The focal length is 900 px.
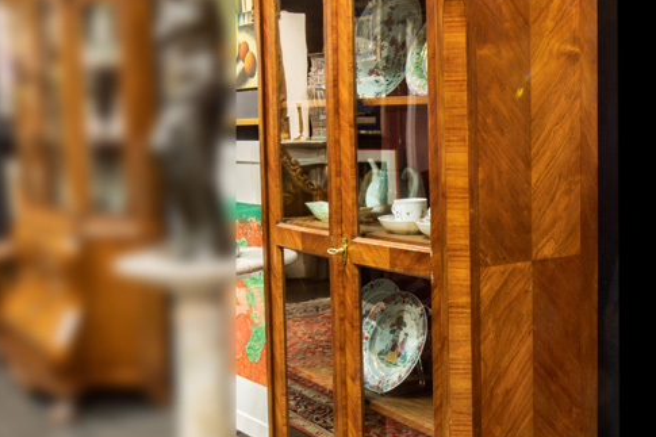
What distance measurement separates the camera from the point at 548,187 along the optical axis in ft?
6.15

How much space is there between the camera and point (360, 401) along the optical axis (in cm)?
215

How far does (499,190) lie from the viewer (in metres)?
1.81

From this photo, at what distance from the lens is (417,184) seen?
78.5 inches

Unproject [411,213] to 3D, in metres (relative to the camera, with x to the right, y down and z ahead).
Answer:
(0.19, -0.01, 2.01)

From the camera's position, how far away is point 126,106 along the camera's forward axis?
1.15 ft

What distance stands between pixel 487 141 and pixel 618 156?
0.40 m

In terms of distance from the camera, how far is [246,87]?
3.31m

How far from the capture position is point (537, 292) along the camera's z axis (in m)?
1.87

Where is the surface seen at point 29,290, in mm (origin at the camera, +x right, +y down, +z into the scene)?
(-106, 26, 333)

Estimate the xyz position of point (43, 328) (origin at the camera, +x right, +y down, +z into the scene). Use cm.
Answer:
(-10, 4, 35)

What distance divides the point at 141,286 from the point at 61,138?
6 cm

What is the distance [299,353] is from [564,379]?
0.78 metres

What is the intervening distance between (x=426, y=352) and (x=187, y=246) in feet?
5.61

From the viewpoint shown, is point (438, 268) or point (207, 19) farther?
point (438, 268)

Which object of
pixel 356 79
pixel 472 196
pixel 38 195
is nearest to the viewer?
pixel 38 195

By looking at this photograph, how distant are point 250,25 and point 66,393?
3.02 m

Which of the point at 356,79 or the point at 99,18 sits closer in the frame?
the point at 99,18

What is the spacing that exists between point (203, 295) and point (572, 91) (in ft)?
5.47

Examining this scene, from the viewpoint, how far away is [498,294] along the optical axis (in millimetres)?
1821

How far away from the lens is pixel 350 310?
2158 mm

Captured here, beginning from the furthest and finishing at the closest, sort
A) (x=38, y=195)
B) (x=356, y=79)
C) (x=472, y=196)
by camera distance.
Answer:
(x=356, y=79) > (x=472, y=196) > (x=38, y=195)
